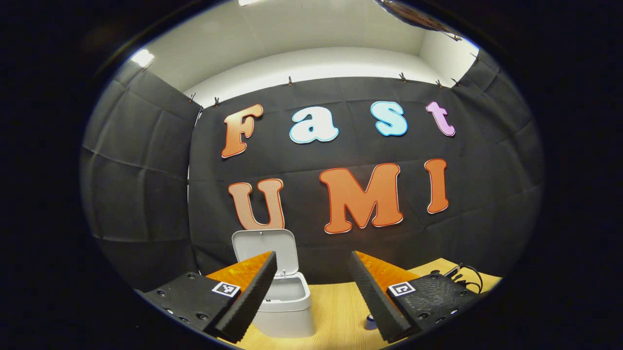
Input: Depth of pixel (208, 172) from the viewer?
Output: 30.0 in
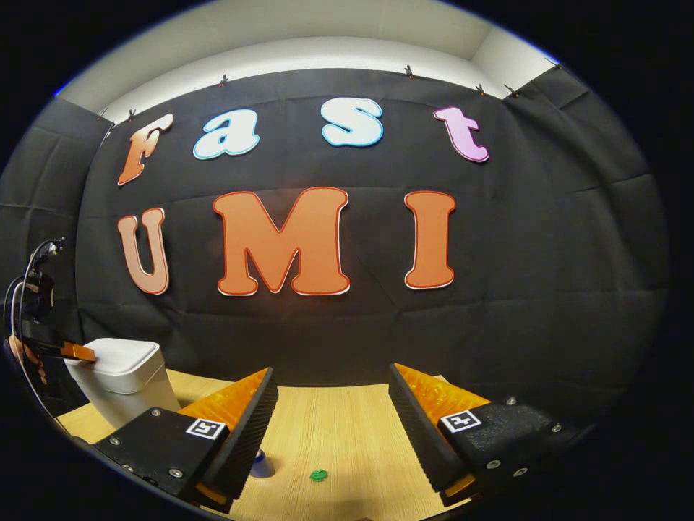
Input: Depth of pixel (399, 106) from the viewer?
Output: 23.9 in
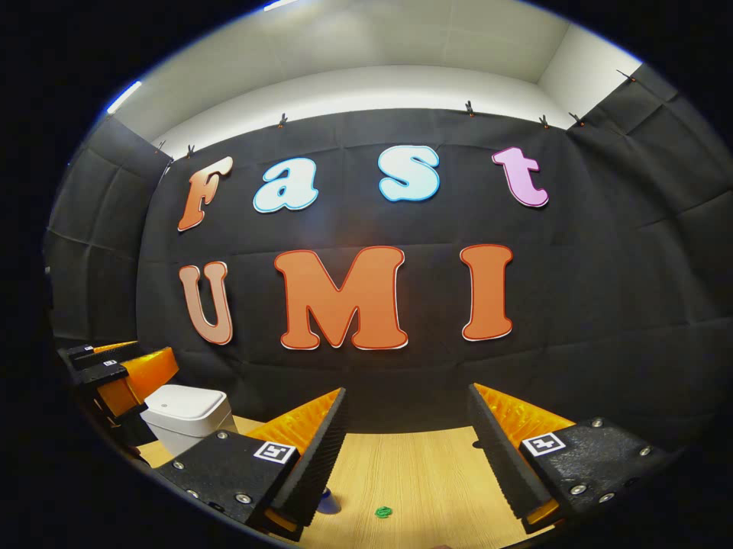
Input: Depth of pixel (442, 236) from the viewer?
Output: 24.6 in
